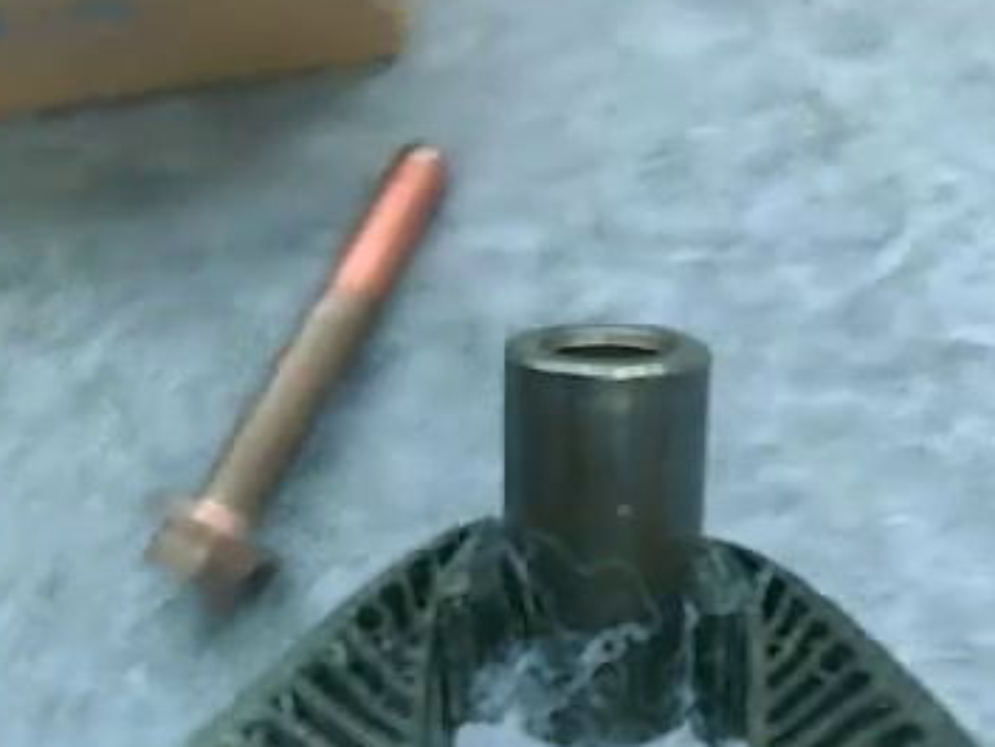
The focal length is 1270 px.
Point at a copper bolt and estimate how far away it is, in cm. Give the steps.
Position in the image: (204, 542)
Opposite edges: (194, 582), (444, 189)
Size in the image = sqrt((444 - 194)**2 + (582 - 189)**2) = 466 px
Real size ~ 7.0 cm
Distance from the camera = focal length * real size / size in the image = 1270 * 7.0 / 466 = 19.1 cm
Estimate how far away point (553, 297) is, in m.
0.195
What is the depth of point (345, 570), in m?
0.187
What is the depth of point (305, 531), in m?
0.190
